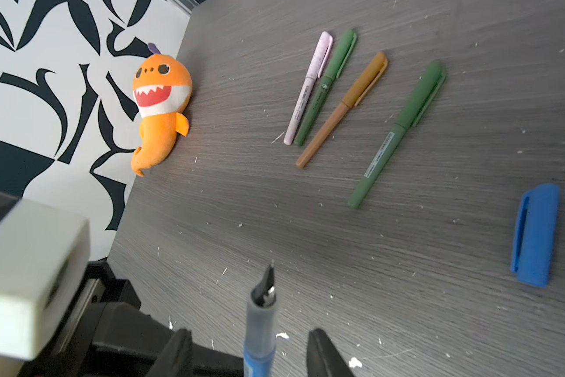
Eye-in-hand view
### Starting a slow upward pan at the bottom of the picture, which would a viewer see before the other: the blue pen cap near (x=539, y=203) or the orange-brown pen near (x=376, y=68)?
The blue pen cap

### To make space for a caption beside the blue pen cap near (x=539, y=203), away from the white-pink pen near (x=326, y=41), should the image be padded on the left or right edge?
Right

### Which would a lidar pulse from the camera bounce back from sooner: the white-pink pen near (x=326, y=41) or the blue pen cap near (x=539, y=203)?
The blue pen cap

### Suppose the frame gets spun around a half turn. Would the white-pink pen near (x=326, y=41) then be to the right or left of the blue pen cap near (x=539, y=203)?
Right

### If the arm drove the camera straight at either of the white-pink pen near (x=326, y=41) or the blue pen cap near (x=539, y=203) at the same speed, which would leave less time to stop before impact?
The blue pen cap

